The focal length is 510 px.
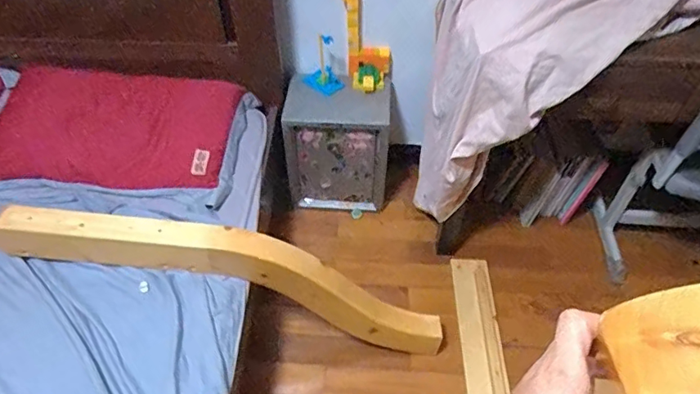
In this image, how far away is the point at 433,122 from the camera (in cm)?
152.1

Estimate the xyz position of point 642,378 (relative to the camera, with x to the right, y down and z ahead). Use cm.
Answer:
(15.1, 9.4, 26.5)

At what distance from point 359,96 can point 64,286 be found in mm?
910

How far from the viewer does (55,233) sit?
3.608 ft

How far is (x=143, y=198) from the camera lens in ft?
4.121

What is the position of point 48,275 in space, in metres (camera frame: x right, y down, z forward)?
(-0.667, 0.175, 1.135)

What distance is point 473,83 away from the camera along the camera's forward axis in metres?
1.149

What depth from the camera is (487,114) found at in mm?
1140

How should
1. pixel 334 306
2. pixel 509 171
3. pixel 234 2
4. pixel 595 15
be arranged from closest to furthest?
pixel 595 15 → pixel 334 306 → pixel 234 2 → pixel 509 171

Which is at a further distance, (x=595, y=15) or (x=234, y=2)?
(x=234, y=2)

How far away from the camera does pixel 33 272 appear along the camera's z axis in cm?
114.2

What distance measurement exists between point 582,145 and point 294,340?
1006 mm

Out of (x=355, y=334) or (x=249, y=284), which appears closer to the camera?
(x=249, y=284)

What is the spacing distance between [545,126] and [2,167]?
153.0 cm

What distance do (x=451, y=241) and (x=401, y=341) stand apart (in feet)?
1.478

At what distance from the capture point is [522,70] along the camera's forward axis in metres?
1.068

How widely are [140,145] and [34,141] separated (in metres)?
0.263

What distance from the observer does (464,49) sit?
119.9 centimetres

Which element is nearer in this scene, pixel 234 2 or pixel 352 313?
pixel 352 313

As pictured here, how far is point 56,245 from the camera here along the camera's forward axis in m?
1.115

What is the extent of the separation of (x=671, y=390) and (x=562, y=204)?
1451 mm

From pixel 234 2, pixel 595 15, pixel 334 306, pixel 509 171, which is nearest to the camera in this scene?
pixel 595 15

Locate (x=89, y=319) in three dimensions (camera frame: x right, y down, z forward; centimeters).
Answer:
(-57.5, 27.0, 113.2)
